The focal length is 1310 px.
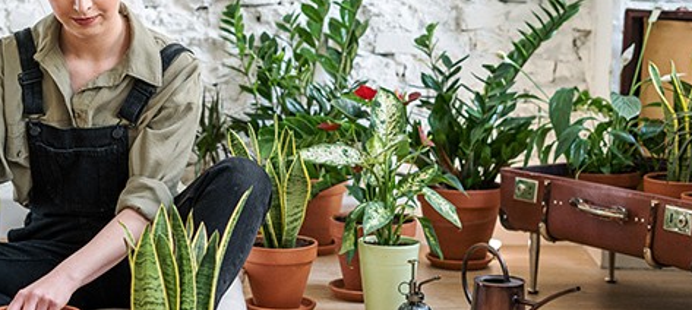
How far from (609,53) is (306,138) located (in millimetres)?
1155

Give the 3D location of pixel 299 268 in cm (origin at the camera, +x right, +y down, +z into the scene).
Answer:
(-13, 31, 363)

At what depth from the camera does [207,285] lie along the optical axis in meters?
2.50

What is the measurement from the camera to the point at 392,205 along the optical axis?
362 centimetres

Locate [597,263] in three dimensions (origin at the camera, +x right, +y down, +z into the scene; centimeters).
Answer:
(85, 37, 450)

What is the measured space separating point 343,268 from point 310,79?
0.98 m

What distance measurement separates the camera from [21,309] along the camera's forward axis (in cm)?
252

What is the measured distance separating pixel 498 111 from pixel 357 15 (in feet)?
2.69

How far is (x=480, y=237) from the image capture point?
4391 mm

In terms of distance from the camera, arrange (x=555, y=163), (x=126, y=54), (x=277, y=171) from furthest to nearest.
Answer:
(x=555, y=163) → (x=277, y=171) → (x=126, y=54)

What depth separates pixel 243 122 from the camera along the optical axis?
479cm

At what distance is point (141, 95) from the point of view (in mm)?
2948

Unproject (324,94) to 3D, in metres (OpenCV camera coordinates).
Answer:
(-0.08, -0.21, 4.55)

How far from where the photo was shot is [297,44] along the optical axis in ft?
15.7

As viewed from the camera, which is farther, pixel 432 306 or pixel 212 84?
pixel 212 84

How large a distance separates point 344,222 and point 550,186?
0.63 meters

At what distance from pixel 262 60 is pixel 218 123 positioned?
0.28 metres

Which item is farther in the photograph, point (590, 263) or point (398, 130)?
point (590, 263)

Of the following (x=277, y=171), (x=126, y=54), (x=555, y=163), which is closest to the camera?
(x=126, y=54)

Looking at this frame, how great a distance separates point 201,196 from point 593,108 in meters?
1.65

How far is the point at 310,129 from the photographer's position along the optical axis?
170 inches

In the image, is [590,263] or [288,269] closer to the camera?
[288,269]

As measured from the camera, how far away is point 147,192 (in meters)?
2.78
